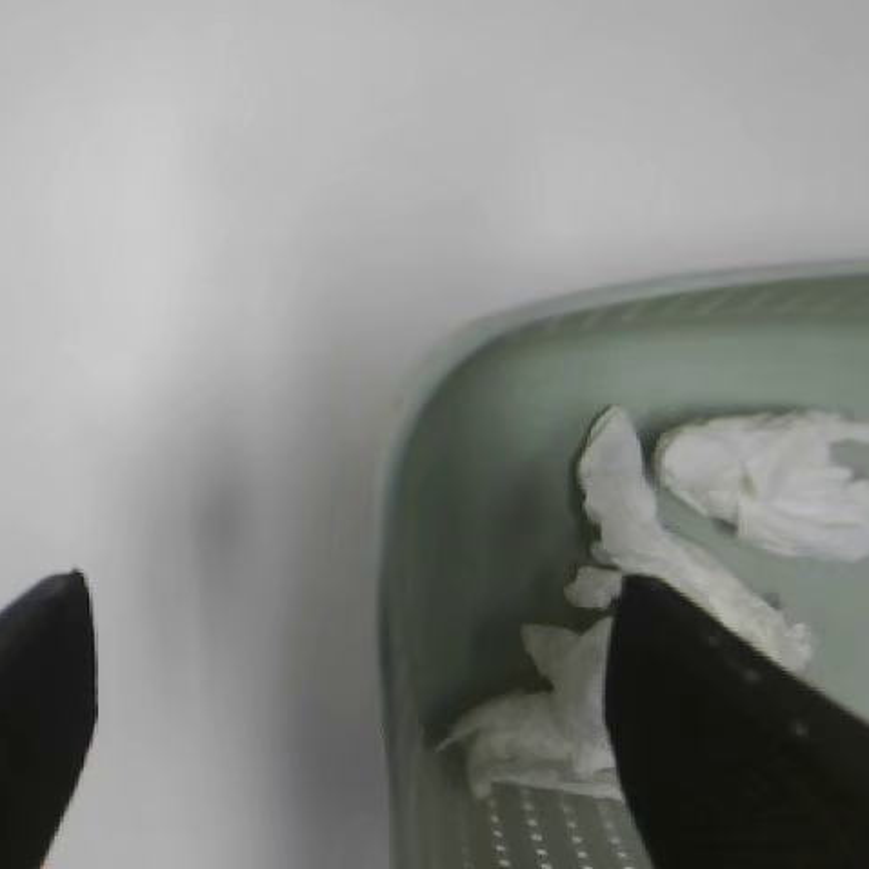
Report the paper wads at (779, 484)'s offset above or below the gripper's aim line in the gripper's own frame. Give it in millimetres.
Move the gripper 26 mm down.
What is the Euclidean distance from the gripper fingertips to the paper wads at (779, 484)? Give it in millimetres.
157 mm from the fingertips.
